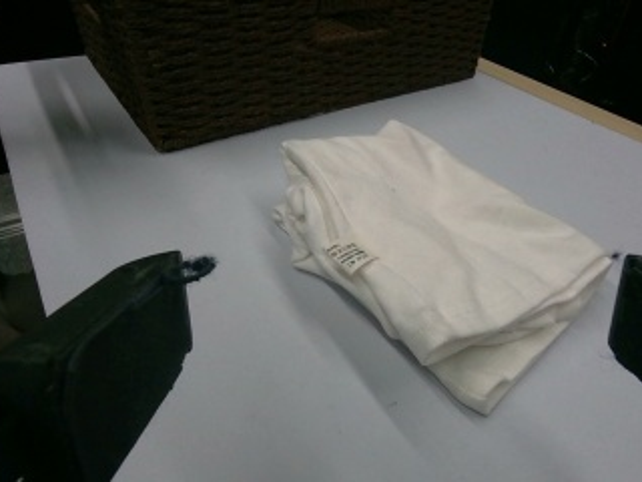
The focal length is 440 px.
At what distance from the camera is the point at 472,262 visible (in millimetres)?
219

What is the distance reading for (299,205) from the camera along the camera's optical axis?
249 millimetres

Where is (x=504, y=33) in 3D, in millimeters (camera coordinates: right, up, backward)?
(761, 860, -1732)

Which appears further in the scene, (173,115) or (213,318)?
(173,115)

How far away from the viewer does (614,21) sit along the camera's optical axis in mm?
1638

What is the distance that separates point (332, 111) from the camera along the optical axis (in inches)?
17.00

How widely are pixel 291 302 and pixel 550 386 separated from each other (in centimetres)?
14.0

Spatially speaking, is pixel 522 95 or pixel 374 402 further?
pixel 522 95

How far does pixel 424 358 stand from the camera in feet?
0.598

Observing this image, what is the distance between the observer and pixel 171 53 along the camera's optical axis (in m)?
0.325

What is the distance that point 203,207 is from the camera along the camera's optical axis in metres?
0.313

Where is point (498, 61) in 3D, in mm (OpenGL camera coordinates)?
(754, 762, -1778)

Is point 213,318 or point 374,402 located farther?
point 213,318

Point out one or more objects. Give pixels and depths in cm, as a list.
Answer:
- basket (279, 61): 36.9 cm
- cloth (440, 242): 22.5 cm

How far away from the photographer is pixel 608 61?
5.535 ft

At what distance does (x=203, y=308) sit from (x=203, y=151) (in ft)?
0.561

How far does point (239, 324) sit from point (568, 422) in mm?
168

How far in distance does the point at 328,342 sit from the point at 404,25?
13.00 inches
